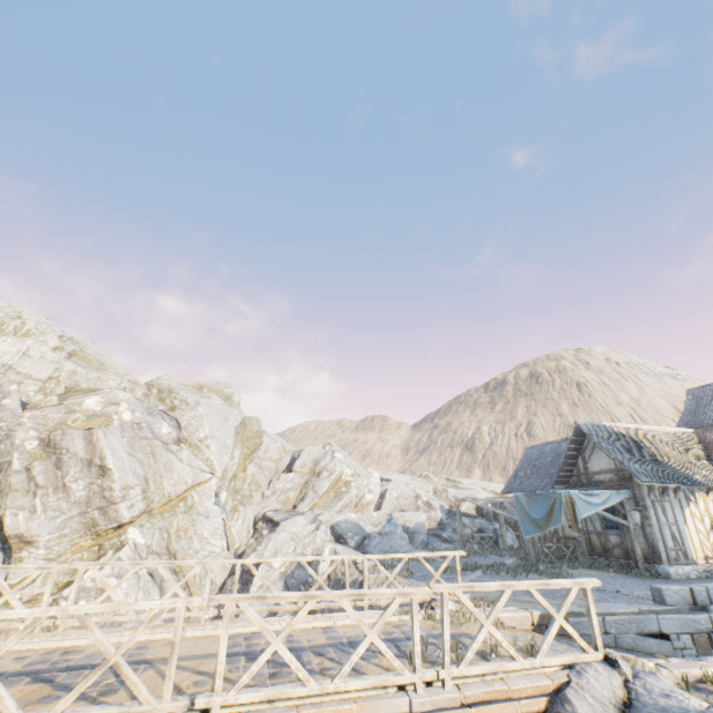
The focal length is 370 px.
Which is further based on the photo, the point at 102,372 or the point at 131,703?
the point at 102,372

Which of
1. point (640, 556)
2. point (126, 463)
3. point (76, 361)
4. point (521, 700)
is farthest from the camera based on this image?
point (76, 361)

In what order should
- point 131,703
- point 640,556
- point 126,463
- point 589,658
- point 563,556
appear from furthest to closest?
point 126,463
point 563,556
point 640,556
point 589,658
point 131,703

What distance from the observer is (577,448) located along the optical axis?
18.8m

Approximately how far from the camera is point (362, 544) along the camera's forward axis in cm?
2098

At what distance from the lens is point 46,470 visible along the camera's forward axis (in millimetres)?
18046

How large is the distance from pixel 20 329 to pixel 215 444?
41.3 feet

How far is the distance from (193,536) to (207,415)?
331 inches

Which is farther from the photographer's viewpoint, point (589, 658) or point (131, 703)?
point (589, 658)

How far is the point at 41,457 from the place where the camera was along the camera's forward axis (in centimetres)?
1828

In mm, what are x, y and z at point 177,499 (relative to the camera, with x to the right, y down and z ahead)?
(-9983, 8038, 20809)

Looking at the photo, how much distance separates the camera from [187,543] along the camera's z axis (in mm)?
19798

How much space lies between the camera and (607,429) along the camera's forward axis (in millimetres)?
18222

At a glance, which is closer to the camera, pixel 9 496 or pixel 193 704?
pixel 193 704

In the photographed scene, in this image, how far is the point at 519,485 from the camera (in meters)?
22.9

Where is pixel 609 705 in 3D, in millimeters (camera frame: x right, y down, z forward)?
(3260, 4505, 4765)

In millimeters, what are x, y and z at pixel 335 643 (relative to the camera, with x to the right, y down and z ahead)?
(-383, 5322, 6899)

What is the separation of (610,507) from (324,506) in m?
15.8

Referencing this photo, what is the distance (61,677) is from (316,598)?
4.12m

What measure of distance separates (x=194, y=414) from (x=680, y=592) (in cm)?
2557

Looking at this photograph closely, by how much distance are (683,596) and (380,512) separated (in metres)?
16.7

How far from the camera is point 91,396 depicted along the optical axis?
21381mm

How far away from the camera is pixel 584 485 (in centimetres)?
1821
